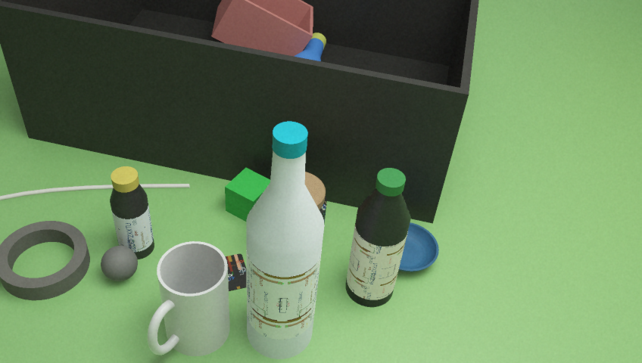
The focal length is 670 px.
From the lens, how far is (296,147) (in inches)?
22.44

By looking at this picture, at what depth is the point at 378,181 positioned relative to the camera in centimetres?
70.3

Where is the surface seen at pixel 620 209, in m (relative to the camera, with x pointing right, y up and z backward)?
(0.432, -0.041, -0.973)

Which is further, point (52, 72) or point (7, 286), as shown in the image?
point (52, 72)

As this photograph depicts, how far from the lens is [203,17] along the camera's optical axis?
1247 millimetres

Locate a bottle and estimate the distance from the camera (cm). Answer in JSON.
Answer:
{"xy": [283, 252], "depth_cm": 62.9}

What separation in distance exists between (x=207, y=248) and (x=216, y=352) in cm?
12.5

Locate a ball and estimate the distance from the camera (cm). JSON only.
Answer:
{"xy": [119, 263], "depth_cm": 79.1}

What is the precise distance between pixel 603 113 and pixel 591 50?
201mm

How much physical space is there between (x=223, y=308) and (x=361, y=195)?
27.8 centimetres

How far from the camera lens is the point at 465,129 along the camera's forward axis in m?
1.080

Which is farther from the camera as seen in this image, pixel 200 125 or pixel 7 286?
pixel 200 125

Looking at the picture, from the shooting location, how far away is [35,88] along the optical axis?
0.919 m

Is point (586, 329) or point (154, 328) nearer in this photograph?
point (154, 328)

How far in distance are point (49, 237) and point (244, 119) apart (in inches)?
11.31

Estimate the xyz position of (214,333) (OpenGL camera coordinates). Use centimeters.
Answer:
(-11.6, -16.7, -73.7)

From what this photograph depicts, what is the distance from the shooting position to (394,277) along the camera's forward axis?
793 mm

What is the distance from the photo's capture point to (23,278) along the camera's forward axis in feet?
2.568

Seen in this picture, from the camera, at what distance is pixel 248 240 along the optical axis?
65.1cm
